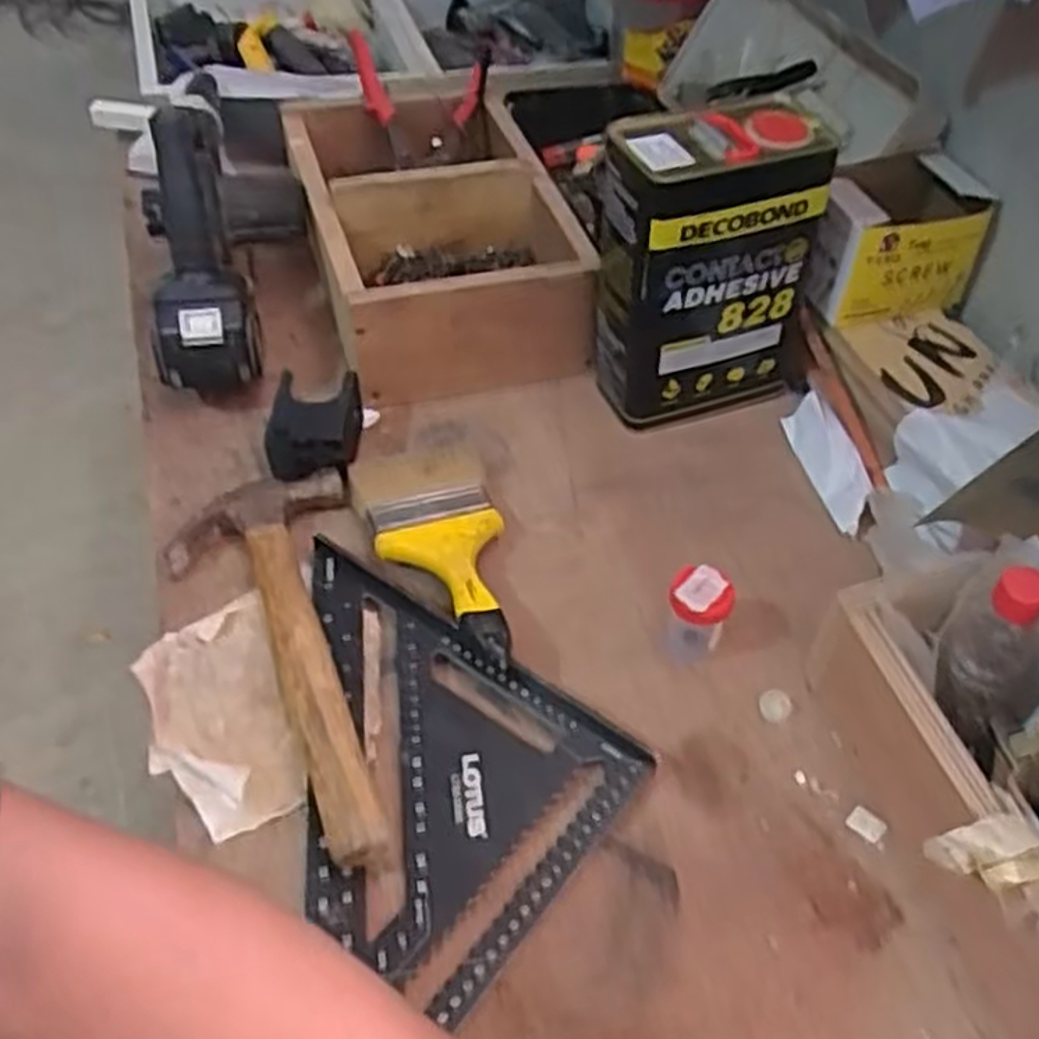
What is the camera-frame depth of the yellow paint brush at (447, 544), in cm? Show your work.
Edges: (417, 452), (505, 663)
True size across the line of sight ≈ 16.9 cm
Size in pixels = √((505 − 417)² + (663 − 452)²) = 229 px
Focal length ≈ 990 px
Depth = focal length × true size ÷ size in pixels = 990 × 16.9 ÷ 229 = 73.1 cm
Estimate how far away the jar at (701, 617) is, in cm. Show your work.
Edges: (701, 563), (701, 658)
True size across the line of sight ≈ 6.7 cm
Size in pixels = 658 − 563 = 95 px
Depth = focal length × true size ÷ size in pixels = 990 × 6.7 ÷ 95 = 69.8 cm
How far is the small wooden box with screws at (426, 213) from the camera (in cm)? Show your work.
Edges: (421, 83), (473, 393)
True size across the line of sight ≈ 29.9 cm
Size in pixels = √((473 − 421)² + (393 − 83)²) = 314 px
Depth = focal length × true size ÷ size in pixels = 990 × 29.9 ÷ 314 = 94.3 cm
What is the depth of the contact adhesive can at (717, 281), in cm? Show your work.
Edges: (713, 104), (713, 409)
True size across the line of sight ≈ 25.7 cm
Size in pixels = 409 − 104 = 305 px
Depth = focal length × true size ÷ size in pixels = 990 × 25.7 ÷ 305 = 83.4 cm
